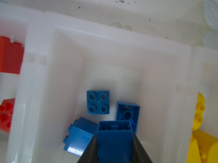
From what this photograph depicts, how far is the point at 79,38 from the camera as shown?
0.097 m

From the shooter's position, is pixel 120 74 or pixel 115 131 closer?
pixel 115 131

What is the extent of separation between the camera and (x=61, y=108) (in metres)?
0.118

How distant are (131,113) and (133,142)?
0.058m

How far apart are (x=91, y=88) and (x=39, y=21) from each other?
0.097 meters

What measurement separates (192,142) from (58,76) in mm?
195

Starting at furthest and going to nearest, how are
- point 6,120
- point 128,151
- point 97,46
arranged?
point 6,120 > point 97,46 > point 128,151

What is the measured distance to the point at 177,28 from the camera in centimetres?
16.1

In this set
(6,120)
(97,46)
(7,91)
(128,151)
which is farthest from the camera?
(7,91)

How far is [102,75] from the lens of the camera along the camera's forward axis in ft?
0.513

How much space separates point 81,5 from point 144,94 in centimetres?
17.5

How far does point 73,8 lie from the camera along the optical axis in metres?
0.164

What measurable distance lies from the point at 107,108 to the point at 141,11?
16.6cm

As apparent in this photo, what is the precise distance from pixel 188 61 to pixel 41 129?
0.506ft

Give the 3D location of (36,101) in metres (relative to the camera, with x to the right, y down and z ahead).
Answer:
(-0.065, 0.017, 0.086)

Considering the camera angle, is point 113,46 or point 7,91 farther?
point 7,91

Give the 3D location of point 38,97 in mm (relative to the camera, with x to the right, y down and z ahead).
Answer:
(-64, 14, 87)

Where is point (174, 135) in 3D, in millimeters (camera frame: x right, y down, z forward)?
(65, 50, 85)

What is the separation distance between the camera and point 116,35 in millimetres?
84

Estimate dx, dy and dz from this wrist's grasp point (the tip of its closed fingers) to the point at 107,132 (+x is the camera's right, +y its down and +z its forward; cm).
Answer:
(-0.8, -1.2, -1.5)

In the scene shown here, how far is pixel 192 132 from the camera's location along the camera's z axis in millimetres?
143

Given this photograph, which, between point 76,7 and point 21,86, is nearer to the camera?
point 21,86

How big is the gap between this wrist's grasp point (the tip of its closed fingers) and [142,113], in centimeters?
6.1

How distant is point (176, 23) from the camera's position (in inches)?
6.35

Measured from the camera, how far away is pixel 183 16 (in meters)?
0.161

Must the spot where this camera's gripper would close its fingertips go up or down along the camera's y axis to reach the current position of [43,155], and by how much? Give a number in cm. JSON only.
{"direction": "down", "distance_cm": 2.1}

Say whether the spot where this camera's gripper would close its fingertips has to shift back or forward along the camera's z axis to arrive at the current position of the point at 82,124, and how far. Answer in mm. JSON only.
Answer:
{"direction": "forward", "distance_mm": 41}
